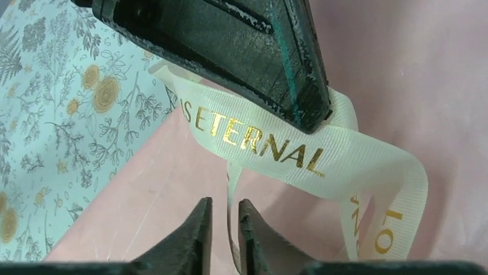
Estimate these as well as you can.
Trimming one side off the image so that the part of the pink paper seen at 404,38 is cut out, which side goes, the right or left?
A) left B) right

B)

Which way must the camera pan, right or left, for the pink paper seen at 404,38 to leave the frame without ever passing the middle?
A) left B) right

A)

